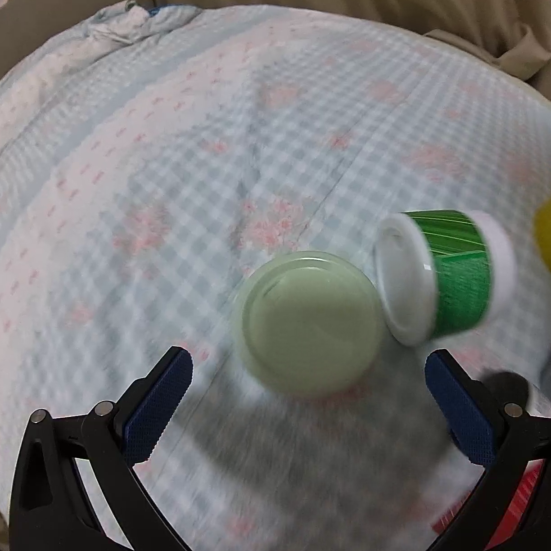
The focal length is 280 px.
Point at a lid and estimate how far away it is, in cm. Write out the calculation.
Position in the image: (295, 349)
Edges: (234, 337), (380, 311)
Span in pixels = √((380 - 234)² + (337 - 311)²) = 148 px
True span ≈ 7.2 cm
Depth = focal length × true span / span in pixels = 280 × 7.2 / 148 = 13.6 cm
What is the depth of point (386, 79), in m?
0.243
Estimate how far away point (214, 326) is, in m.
0.133
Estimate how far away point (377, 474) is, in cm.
10.8
